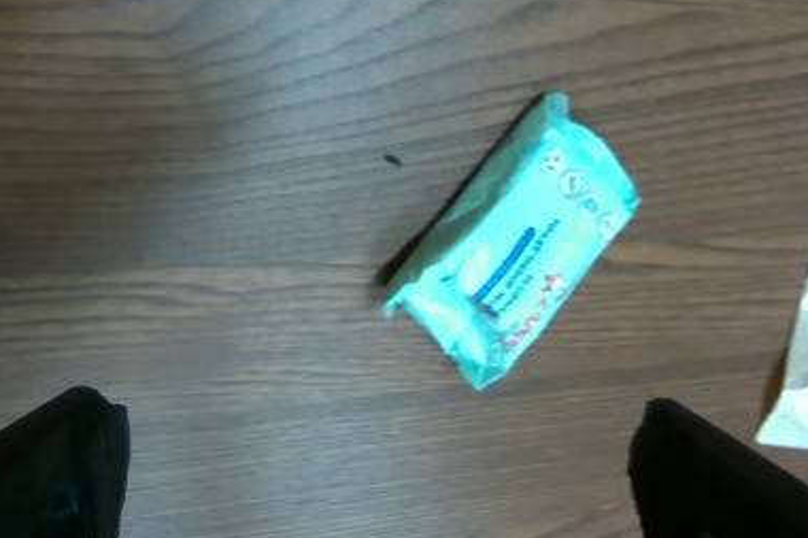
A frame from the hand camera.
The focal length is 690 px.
- lateral correction for the crinkly green-and-blue plastic packet: 0.051 m to the right.
- the crinkly green-and-blue plastic packet distance along gripper axis: 0.188 m.
